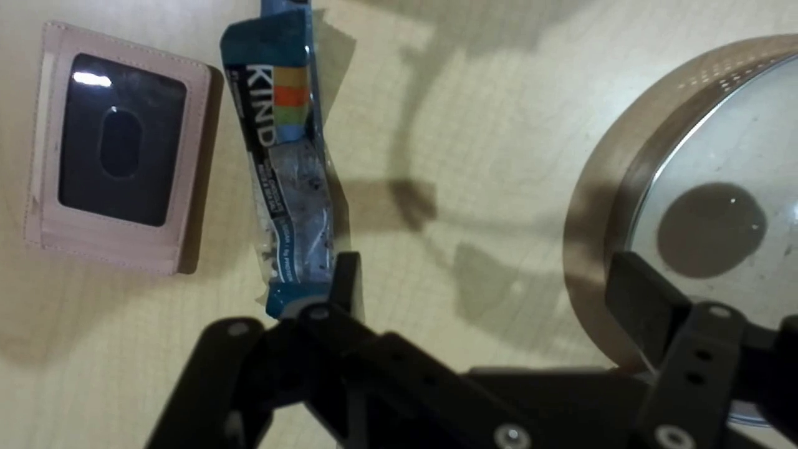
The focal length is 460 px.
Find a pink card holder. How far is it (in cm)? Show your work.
Pixel: (123, 92)
Edges: (93, 257), (129, 43)
Span in pixels = √((129 - 93)² + (257 - 43)²) = 217 px
Real span ≈ 11.1 cm
Distance = focal length × real span / span in pixels = 460 × 11.1 / 217 = 23.5 cm
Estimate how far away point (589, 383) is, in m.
0.093
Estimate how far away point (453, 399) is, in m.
0.078
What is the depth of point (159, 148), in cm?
22.6
